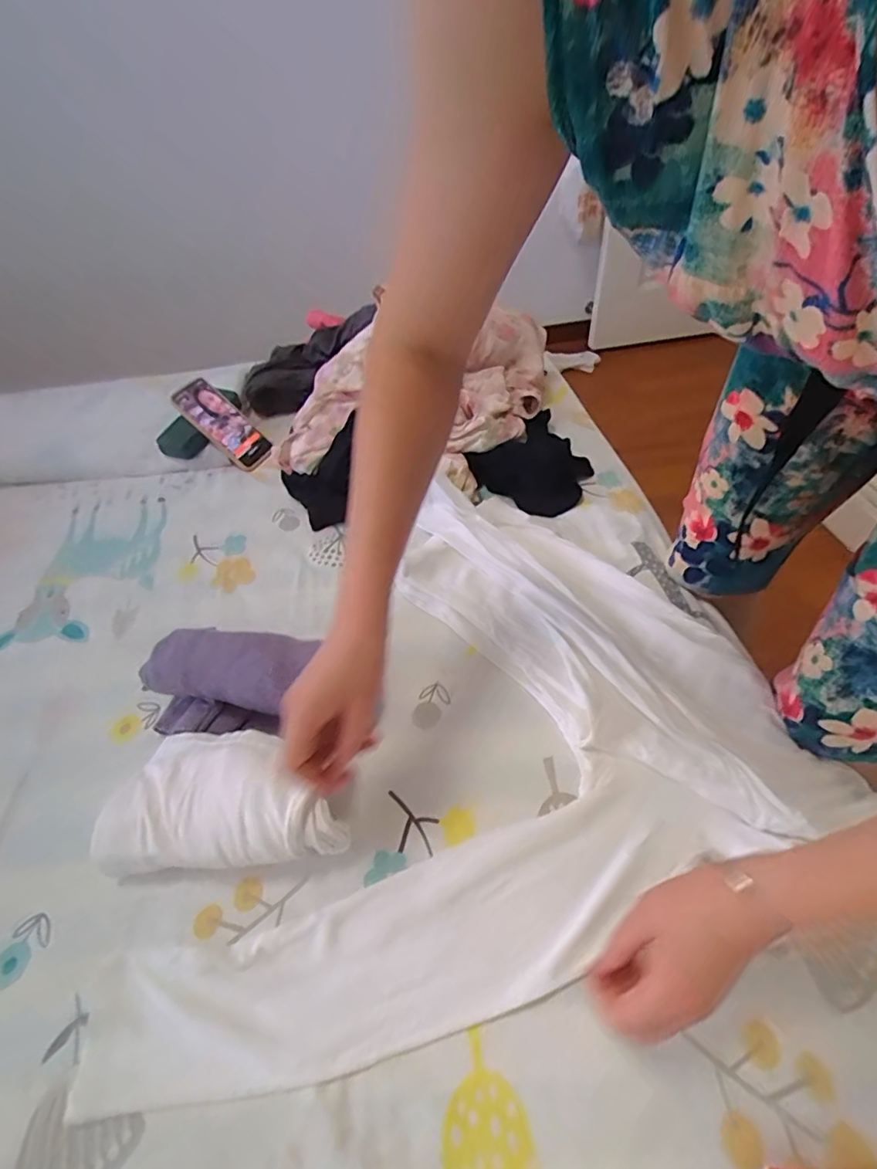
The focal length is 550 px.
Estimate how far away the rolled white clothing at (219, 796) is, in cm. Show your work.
Opposite edges: (90, 845), (348, 825)
True size across the line of sight ≈ 23.6 cm
Size in pixels = √((348 − 90)² + (845 − 825)²) = 259 px
Depth = focal length × true size ÷ size in pixels = 550 × 23.6 ÷ 259 = 50.1 cm
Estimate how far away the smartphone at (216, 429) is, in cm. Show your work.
Opposite edges: (182, 387), (262, 463)
True size across the line of sight ≈ 18.4 cm
Size in pixels = √((262 − 182)² + (463 − 387)²) = 110 px
Depth = focal length × true size ÷ size in pixels = 550 × 18.4 ÷ 110 = 92.0 cm
